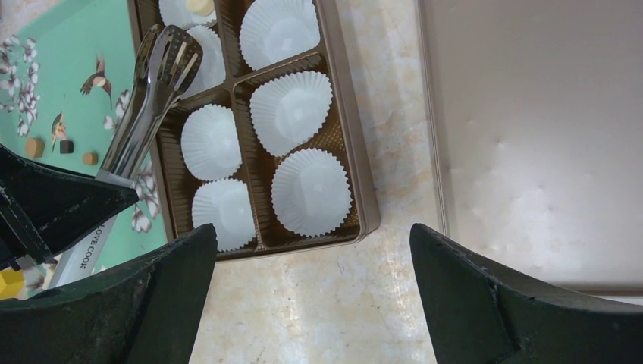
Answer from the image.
(1) How far off are the gripper fingertips from the tray seen at 175,202? Reply in plain English.
Solution: Distance from the fingertips to the tray seen at 175,202: 23.5 cm.
